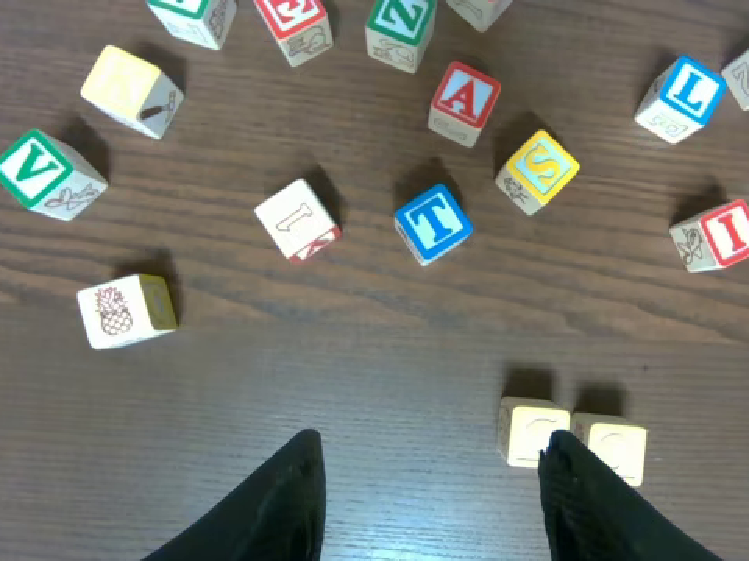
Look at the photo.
Prompt: Depth to the pale block at x=531, y=418, please.
[1] 256 mm
[2] 162 mm
Response: 1

Prompt: Depth to the yellow block at x=122, y=78, please.
[1] 253 mm
[2] 92 mm
[3] 153 mm
Response: 1

Prompt: Depth to the pineapple block at x=125, y=306, please.
[1] 884 mm
[2] 465 mm
[3] 245 mm
Response: 3

